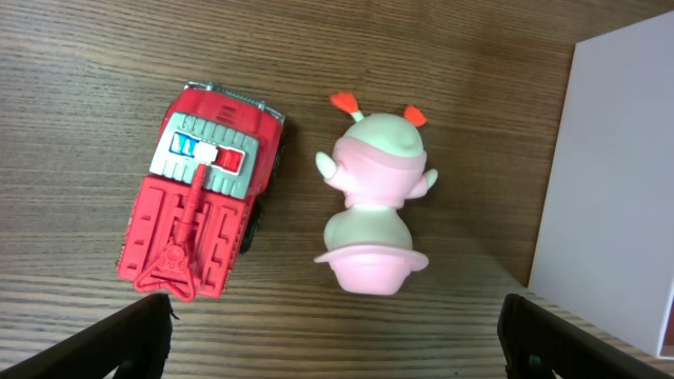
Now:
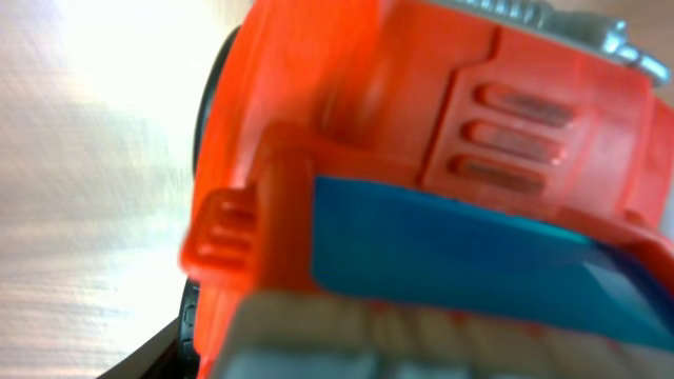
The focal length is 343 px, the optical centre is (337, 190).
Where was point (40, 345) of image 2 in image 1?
out of view
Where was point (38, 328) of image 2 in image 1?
out of view
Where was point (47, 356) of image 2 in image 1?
out of view
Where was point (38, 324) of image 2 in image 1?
out of view
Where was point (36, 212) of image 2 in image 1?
out of view
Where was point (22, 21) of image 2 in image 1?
out of view
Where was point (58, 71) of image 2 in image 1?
out of view
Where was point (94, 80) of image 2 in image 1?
out of view
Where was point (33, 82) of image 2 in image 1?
out of view
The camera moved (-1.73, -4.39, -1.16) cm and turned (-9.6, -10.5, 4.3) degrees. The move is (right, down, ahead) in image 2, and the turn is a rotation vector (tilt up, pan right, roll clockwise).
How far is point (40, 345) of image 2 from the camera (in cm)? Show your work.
Same point in image 1: out of view, so can't triangulate
Depth ≈ 25.2 cm
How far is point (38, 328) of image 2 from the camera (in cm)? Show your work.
Same point in image 1: out of view, so can't triangulate
Depth ≈ 24.8 cm
